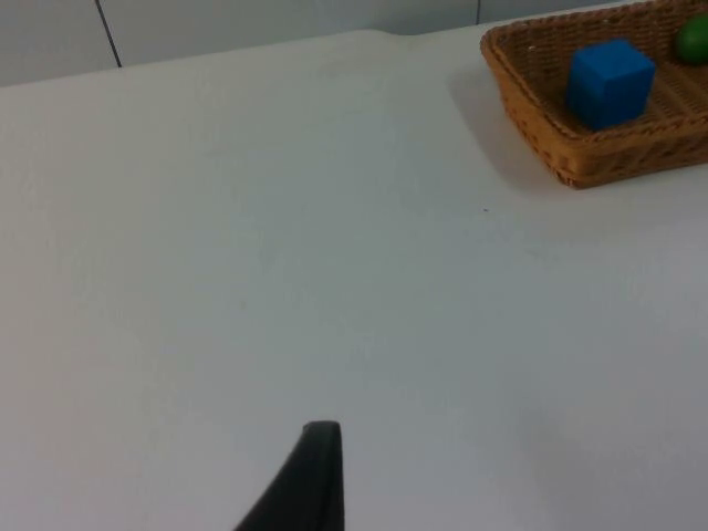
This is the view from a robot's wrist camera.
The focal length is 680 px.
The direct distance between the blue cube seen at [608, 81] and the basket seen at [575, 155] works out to 87 mm.
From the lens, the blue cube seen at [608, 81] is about 561 mm away.
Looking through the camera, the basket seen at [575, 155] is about 523 mm away.
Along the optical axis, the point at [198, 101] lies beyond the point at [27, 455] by 252 mm.
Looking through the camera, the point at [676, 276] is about 508 mm away.
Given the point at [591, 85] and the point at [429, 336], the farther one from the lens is the point at [591, 85].
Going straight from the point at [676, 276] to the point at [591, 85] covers 181 mm.
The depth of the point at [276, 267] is 530 mm.
